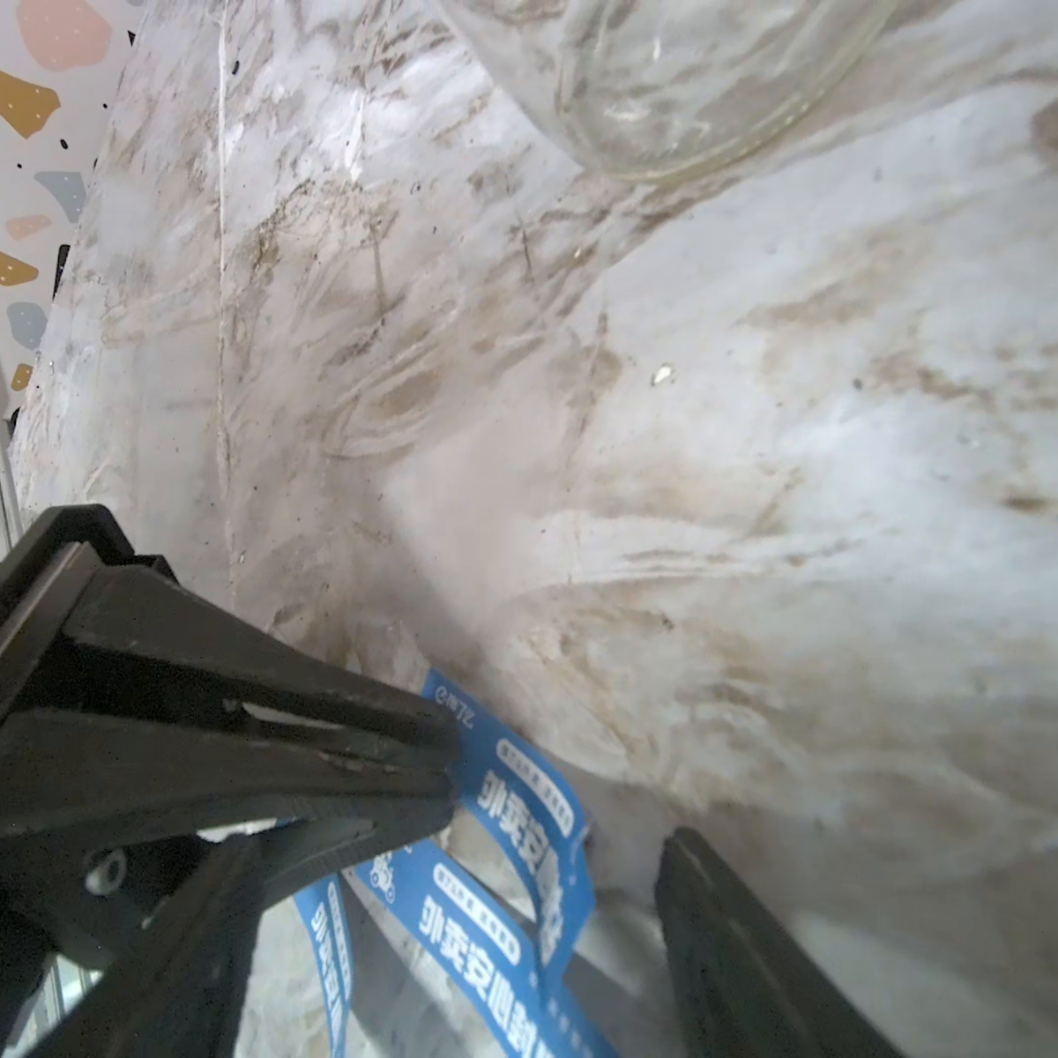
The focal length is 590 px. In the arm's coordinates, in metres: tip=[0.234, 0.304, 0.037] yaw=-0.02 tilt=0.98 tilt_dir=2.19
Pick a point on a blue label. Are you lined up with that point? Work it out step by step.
Blue label: at (517, 795)
Where the gripper would land if lowered vertically: (541, 841)
Offset right in the picture ~ -0.005 m
Offset up in the picture ~ 0.006 m
Picture right, in the arm's axes = (cos(yaw), sin(yaw)) = (cos(-0.02), sin(-0.02)) = (1.000, -0.020)
Picture up, in the arm's axes = (-sin(yaw), cos(yaw)) = (0.020, 1.000)
Move = offset right * picture right + offset up * picture up = -0.005 * (1.000, -0.020) + 0.006 * (0.020, 1.000) = (-0.005, 0.006) m
Goal = tip + move = (0.234, 0.304) + (-0.005, 0.006) = (0.229, 0.310) m
Distance to move = sqrt((-0.005)**2 + 0.006**2) = 0.008 m
Lined up (within 0.02 m)? 0.008 < 0.02, so yes
